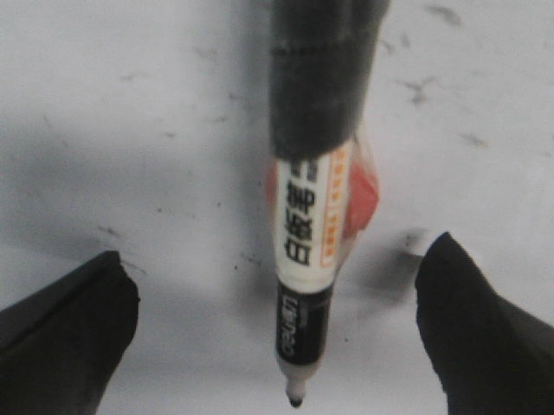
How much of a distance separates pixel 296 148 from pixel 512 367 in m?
0.053

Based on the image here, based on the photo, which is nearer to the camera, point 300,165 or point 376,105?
point 300,165

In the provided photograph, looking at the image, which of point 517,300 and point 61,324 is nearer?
point 61,324

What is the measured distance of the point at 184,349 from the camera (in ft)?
0.577

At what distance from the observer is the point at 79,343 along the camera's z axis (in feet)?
0.277

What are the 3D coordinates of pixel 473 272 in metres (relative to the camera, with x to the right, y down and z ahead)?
(0.042, 0.018, 0.092)

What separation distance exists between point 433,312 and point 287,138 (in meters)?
0.058

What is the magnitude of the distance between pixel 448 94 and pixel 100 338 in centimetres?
9.6

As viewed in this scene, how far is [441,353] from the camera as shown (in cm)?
9.9

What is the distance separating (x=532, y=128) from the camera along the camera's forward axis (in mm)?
103

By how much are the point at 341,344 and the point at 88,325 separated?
99 millimetres

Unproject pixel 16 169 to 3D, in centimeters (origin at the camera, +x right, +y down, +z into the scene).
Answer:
(-8.0, -0.6, 13.1)

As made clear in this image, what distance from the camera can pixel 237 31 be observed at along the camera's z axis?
3.86 inches

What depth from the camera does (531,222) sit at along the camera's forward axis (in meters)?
0.118

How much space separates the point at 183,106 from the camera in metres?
0.112

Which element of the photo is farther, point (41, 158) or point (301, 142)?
point (41, 158)

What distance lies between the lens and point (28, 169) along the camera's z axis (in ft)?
0.428

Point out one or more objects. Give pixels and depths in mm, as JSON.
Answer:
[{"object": "whiteboard", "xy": [130, 130], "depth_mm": 118}]
